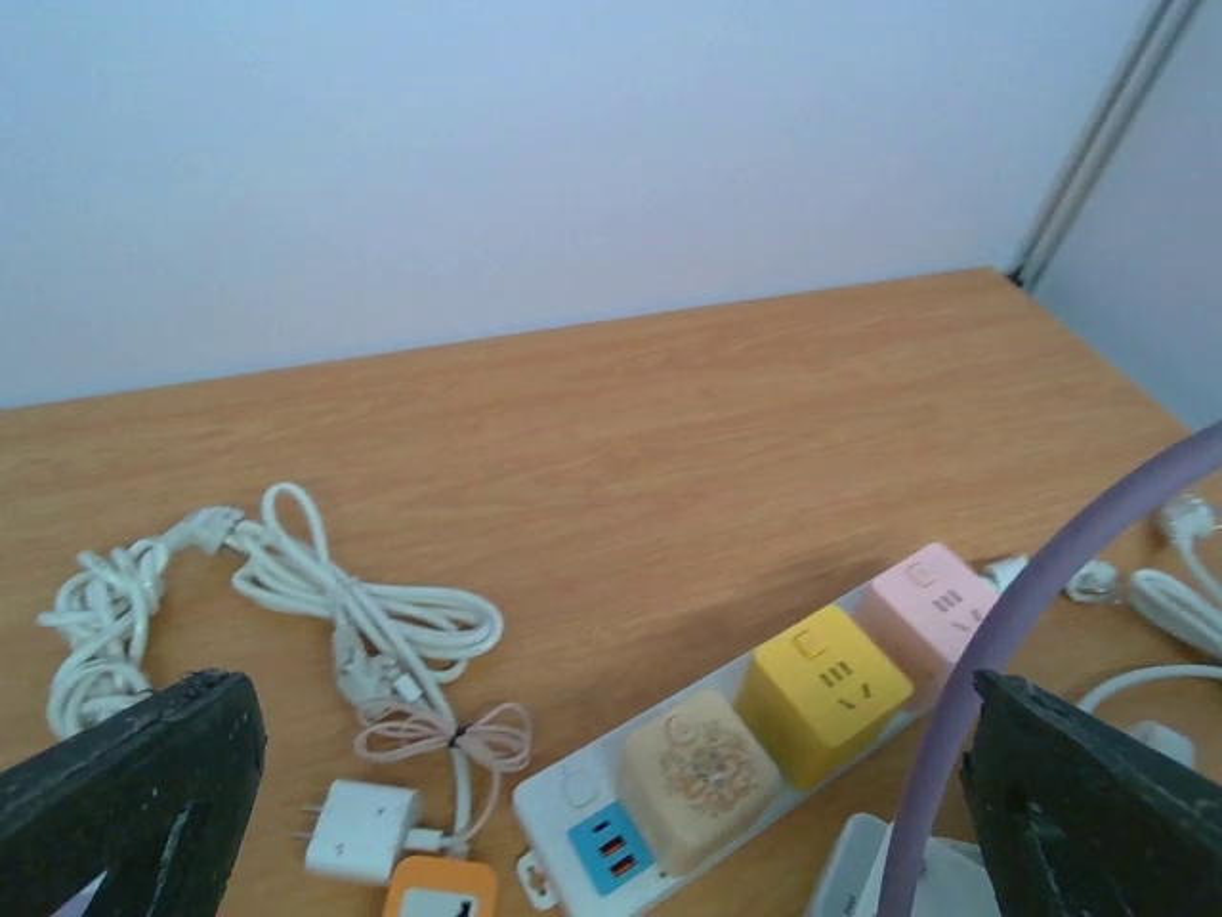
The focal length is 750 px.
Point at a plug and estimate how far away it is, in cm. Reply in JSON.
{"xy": [367, 820], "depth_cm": 35.9}
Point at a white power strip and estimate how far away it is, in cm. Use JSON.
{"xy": [575, 788], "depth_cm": 37.5}
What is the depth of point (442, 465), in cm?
56.2
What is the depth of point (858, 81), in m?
0.61
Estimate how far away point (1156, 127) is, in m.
0.69
